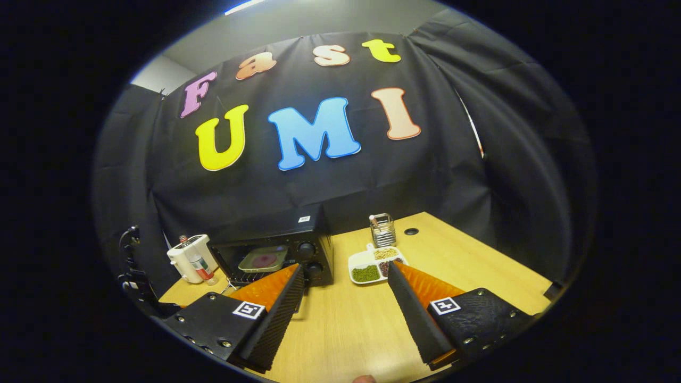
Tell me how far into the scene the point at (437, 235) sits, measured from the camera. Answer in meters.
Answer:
Close to 0.501m.
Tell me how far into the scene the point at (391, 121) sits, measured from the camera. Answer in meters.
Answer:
Close to 0.603m.
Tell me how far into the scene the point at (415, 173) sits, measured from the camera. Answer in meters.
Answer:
Close to 0.651m.
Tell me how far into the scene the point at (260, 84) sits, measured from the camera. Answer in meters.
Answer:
Close to 0.537m.
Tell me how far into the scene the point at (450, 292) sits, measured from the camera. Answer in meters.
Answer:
Close to 0.075m.
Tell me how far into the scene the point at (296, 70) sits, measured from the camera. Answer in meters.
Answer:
Close to 0.533m.
